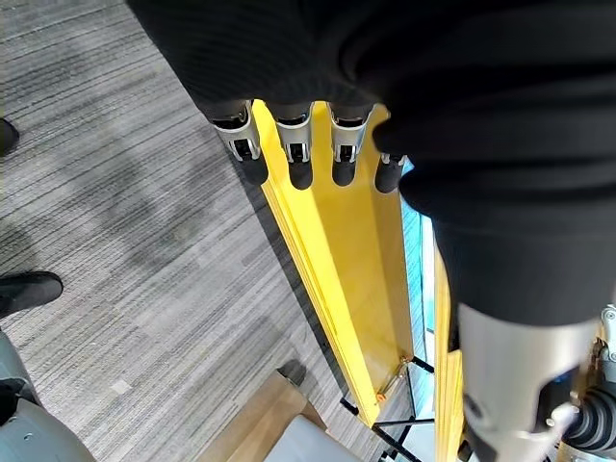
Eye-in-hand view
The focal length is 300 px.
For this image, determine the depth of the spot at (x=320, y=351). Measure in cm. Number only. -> 122.2
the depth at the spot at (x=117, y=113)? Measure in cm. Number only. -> 57.4
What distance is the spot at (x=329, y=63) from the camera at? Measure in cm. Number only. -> 6.4
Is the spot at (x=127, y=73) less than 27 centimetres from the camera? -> no
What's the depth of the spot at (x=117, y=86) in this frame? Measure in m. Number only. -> 0.565
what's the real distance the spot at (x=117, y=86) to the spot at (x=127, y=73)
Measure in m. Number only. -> 0.031
